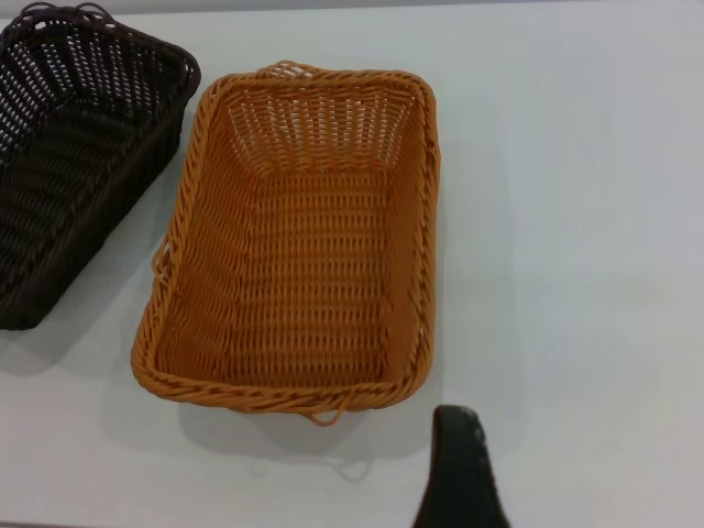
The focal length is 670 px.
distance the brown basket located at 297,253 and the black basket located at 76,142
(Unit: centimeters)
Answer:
about 25.0 cm
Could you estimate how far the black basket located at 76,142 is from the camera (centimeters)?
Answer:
about 62.9 cm
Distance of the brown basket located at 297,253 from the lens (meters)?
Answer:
about 0.547 m
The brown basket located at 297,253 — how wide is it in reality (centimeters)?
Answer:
about 19.2 cm
